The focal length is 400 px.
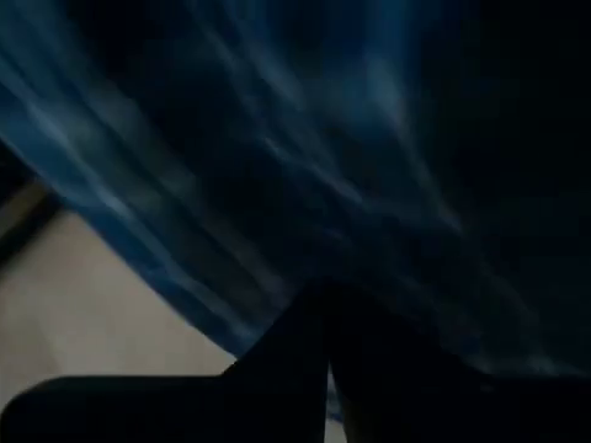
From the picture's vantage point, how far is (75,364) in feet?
1.009

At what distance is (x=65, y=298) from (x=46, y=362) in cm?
6.5

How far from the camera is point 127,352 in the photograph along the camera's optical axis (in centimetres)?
29.0

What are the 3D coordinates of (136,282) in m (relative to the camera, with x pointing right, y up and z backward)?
(-0.137, -0.052, -0.338)

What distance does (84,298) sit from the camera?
359 mm

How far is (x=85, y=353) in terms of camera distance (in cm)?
31.0

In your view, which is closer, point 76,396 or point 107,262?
point 76,396

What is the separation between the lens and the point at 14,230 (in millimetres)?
530

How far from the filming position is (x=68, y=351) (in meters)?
0.322

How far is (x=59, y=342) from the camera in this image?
33.4 centimetres

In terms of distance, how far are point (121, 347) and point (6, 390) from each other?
0.410 ft

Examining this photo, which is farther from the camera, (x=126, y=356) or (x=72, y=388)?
(x=126, y=356)

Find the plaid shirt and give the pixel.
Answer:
(294,172)

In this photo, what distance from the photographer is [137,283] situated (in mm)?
336

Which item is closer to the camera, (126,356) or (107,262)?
(126,356)

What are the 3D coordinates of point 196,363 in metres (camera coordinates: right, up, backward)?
(-0.065, -0.093, -0.257)

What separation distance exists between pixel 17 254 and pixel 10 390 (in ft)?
0.702

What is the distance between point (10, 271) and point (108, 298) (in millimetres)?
214
